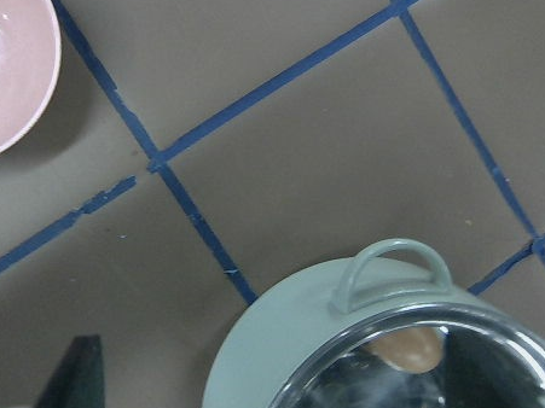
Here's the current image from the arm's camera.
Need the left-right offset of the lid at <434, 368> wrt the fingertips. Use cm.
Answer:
Right by 14.4 cm
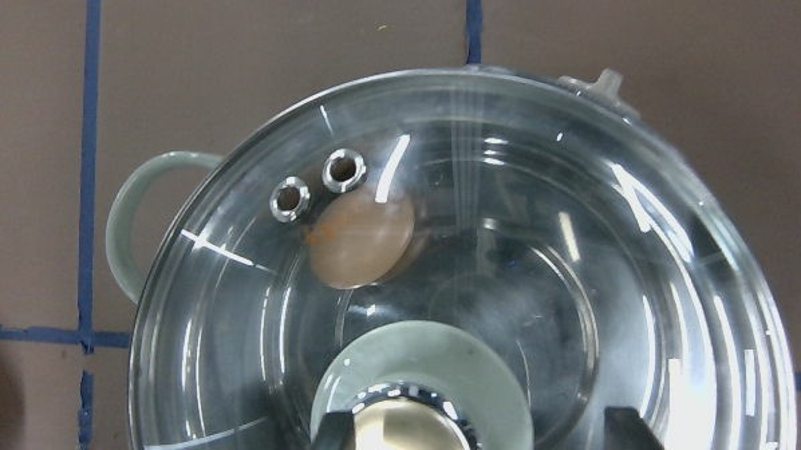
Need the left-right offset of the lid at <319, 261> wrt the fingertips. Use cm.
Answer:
Left by 6.4 cm
